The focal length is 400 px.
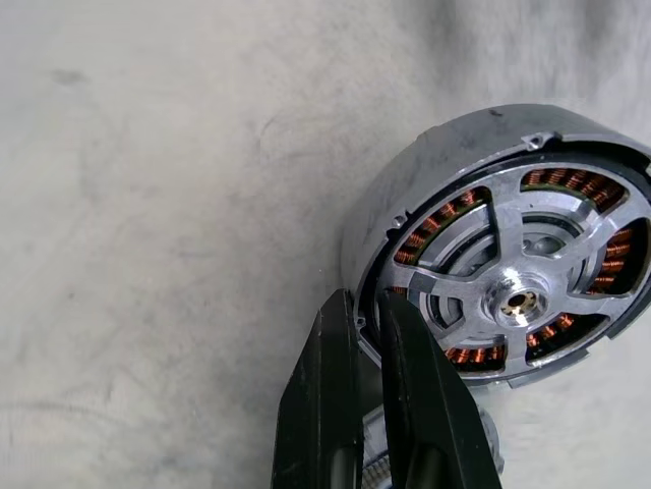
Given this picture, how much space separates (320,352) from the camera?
74mm

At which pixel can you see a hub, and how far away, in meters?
(519,300), 0.097 meters

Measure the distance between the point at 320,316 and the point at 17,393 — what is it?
9.5cm

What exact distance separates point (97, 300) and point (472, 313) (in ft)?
0.35

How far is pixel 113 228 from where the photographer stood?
118mm

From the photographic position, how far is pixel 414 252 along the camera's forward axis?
92 mm

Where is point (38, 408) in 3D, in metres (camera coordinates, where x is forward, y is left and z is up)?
(0.115, 0.082, -0.047)

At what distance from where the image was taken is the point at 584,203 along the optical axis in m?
0.09

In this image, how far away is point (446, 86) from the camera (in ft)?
0.53

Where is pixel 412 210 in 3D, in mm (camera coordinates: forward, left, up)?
(82, -19, 7)

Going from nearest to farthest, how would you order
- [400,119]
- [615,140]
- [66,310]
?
[615,140] → [66,310] → [400,119]

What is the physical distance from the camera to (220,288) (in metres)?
0.13

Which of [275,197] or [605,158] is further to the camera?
[275,197]

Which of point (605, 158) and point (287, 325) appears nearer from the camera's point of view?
point (605, 158)

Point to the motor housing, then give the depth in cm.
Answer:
[428,173], 8.4 cm

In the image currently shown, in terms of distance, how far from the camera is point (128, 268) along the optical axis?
121 millimetres

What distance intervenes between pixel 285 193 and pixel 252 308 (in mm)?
41

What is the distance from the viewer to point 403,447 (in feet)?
0.21

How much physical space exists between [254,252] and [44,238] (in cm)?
6.1
